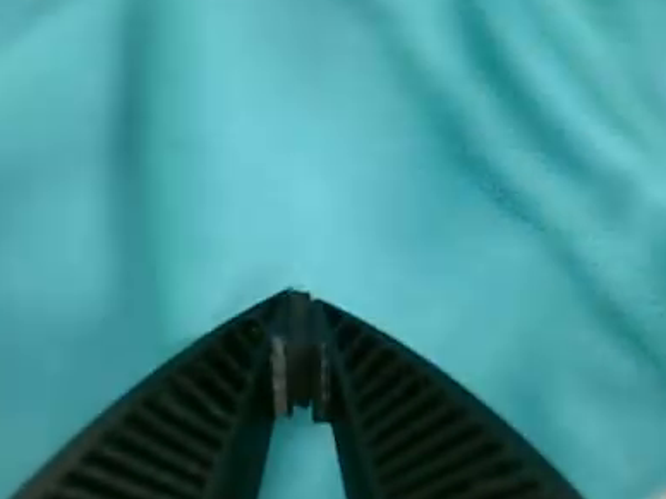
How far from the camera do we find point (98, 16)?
140 millimetres

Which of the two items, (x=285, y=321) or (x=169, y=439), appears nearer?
(x=169, y=439)

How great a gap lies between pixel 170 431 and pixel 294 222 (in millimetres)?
57

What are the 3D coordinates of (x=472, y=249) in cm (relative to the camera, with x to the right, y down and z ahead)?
(2.7, 0.0, 14.8)

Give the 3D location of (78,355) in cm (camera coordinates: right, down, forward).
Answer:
(-4.9, 2.0, 15.1)

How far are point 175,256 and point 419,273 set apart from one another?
0.152 feet

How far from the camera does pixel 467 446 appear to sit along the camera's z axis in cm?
9.3

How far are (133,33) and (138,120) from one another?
1.6 cm

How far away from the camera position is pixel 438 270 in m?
0.15

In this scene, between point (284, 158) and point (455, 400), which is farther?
point (284, 158)

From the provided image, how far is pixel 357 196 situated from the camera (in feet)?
0.48

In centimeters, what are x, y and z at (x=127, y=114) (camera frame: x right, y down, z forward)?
(-3.8, -2.5, 14.4)

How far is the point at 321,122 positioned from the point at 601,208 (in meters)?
0.05

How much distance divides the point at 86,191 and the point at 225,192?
2.7 cm

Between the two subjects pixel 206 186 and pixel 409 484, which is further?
pixel 206 186

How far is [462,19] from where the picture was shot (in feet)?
0.46

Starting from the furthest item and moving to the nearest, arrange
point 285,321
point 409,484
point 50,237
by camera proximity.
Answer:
point 50,237, point 285,321, point 409,484

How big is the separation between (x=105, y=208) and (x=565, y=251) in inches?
3.43

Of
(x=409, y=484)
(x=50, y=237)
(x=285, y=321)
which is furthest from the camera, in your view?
(x=50, y=237)

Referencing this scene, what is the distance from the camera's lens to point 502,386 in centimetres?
14.9

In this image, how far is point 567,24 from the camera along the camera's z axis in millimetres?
140

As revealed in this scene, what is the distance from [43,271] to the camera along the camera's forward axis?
14.8 centimetres

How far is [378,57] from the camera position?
0.469 feet
